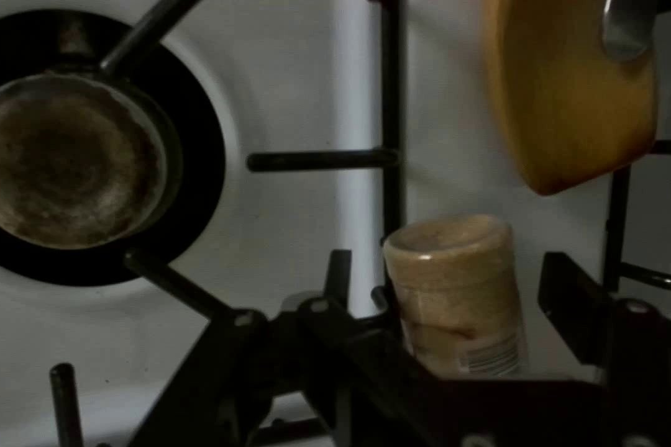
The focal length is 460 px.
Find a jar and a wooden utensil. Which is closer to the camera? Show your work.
Jar: at (457, 305), depth ~ 14.4 cm
Wooden utensil: at (573, 105), depth ~ 17.6 cm
Compare the depths: 14.4 < 17.6
Answer: jar
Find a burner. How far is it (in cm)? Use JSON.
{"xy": [63, 161], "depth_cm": 15.5}
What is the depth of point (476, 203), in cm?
18.7
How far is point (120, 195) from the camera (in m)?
0.16
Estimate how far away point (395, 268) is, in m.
0.15
